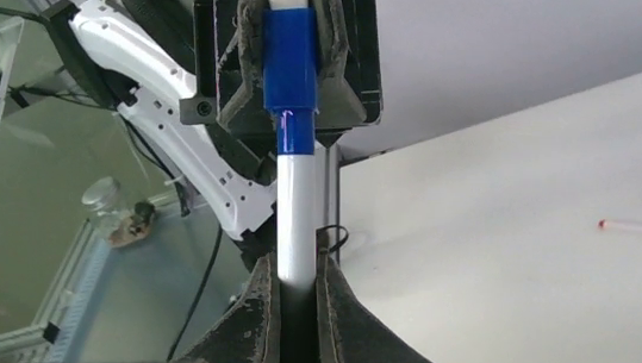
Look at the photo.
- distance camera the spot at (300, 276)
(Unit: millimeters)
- 118 mm
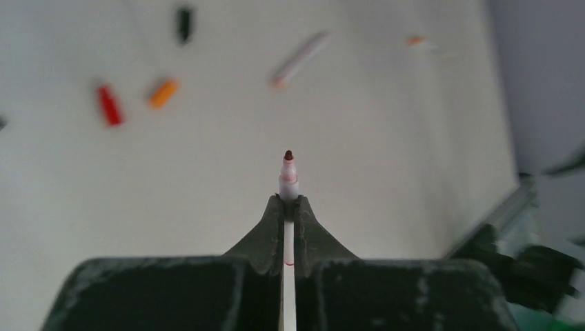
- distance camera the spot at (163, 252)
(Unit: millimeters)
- 281 mm
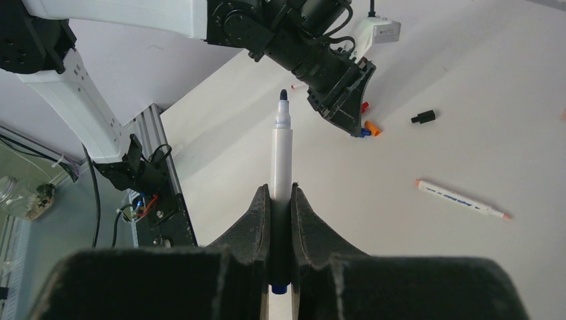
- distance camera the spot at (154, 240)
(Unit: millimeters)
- 559 mm
